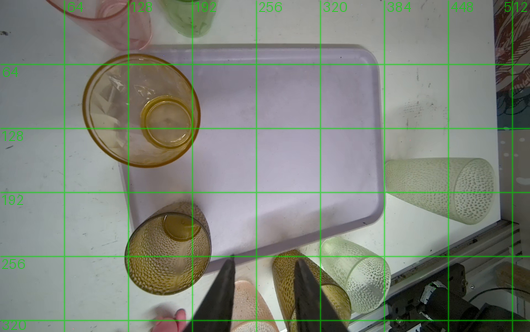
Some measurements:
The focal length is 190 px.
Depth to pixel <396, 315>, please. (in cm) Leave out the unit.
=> 35.6
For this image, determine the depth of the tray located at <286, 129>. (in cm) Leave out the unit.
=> 27.5
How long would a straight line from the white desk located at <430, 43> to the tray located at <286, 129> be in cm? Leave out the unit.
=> 32.0
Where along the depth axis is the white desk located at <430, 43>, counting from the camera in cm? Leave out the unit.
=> 34.0
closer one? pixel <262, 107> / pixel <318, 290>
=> pixel <318, 290>
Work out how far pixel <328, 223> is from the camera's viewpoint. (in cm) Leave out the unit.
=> 30.7
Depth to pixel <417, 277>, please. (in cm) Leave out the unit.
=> 37.0
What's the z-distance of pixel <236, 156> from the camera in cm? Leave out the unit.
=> 25.9
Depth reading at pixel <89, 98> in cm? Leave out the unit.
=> 14.0
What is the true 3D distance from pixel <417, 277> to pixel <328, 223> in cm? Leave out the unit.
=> 24.1
